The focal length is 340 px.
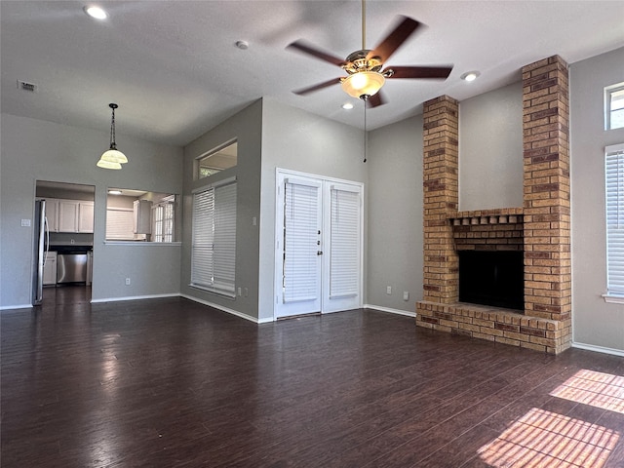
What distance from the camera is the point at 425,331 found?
436cm

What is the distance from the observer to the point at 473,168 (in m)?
4.66

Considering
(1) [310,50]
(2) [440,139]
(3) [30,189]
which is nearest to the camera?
(1) [310,50]

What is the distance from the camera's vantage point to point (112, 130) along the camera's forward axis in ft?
18.6

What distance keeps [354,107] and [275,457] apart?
4.57 metres

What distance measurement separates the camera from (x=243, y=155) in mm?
5180

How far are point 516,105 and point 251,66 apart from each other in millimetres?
3263

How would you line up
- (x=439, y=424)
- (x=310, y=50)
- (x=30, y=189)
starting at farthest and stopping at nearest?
1. (x=30, y=189)
2. (x=310, y=50)
3. (x=439, y=424)

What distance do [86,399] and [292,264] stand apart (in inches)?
120

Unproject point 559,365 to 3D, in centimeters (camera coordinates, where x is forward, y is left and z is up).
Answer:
(311, -226, -120)

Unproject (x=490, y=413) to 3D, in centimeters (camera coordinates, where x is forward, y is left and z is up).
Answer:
(217, -114, -115)

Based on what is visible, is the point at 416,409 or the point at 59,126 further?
the point at 59,126

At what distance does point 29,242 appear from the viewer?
224 inches

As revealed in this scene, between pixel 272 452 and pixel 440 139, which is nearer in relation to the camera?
pixel 272 452

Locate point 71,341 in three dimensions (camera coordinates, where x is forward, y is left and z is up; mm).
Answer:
(3682, 2595, -1163)

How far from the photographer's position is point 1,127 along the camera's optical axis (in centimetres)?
543

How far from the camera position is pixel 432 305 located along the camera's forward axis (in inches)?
178

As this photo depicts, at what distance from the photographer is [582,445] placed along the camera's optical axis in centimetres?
185

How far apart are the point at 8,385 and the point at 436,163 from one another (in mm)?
4999

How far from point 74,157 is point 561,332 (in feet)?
25.1

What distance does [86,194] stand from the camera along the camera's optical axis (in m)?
9.24

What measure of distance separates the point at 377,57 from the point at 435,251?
115 inches

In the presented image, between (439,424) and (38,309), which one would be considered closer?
(439,424)
